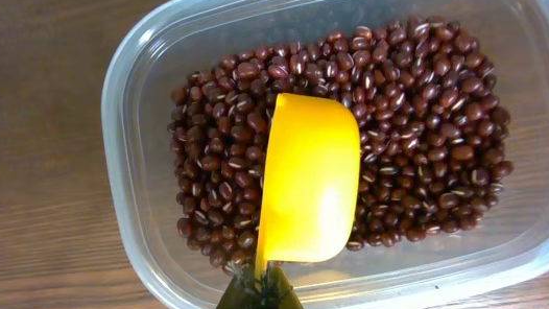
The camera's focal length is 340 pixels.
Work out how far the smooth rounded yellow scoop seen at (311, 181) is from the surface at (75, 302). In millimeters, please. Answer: 168 millimeters
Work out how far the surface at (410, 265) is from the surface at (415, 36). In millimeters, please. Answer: 114 millimeters
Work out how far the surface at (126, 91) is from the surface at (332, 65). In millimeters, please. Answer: 114 millimeters
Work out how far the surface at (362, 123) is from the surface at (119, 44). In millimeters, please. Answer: 146 millimeters
